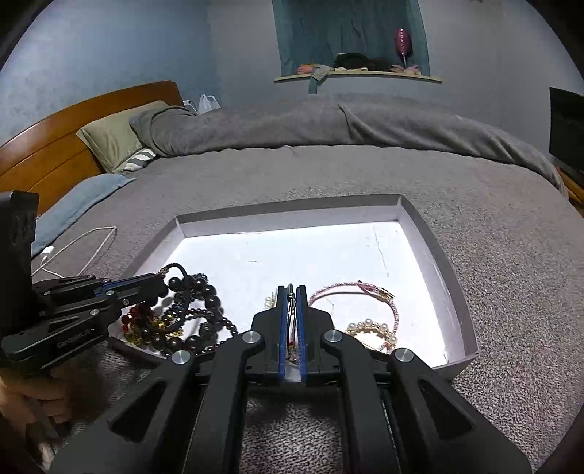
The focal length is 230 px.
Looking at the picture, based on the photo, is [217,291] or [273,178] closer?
[217,291]

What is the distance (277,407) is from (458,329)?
0.12m

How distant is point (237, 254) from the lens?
24.5 centimetres

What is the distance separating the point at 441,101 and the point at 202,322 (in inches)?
93.51

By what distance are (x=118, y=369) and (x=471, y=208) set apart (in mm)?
457

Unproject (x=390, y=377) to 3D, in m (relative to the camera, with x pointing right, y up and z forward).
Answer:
(0.035, -0.048, 0.062)

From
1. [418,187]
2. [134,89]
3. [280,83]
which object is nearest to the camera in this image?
[418,187]

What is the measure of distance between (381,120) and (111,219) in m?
0.76

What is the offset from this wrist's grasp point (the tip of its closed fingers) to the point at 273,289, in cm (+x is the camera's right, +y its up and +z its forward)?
(-1.5, -0.7, 6.3)

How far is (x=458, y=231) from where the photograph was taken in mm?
212

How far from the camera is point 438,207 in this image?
263 millimetres

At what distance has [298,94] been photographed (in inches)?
73.19

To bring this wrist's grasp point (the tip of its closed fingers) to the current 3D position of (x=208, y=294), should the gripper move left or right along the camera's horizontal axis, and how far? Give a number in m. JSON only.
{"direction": "left", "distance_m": 0.070}

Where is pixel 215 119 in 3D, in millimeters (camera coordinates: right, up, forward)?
(-345, 566, 909)

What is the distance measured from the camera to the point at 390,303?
155mm

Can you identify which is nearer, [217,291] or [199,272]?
[217,291]

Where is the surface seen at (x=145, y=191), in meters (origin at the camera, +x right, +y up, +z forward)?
(-0.425, 0.143, 0.556)

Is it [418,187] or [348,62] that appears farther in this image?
[348,62]

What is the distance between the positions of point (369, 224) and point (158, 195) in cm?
49.7

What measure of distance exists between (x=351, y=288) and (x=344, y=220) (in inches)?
3.82

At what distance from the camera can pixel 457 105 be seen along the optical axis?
4.519 feet

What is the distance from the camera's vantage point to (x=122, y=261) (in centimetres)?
27.5

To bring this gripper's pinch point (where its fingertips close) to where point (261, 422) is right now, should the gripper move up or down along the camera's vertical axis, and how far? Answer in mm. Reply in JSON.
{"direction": "down", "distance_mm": 70}

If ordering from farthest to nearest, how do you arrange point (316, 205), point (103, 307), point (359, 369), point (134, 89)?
point (134, 89) → point (316, 205) → point (103, 307) → point (359, 369)

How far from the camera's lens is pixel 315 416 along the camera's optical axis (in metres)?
0.10

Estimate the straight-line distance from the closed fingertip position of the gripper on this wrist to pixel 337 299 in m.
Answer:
0.06

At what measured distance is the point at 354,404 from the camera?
0.157 feet
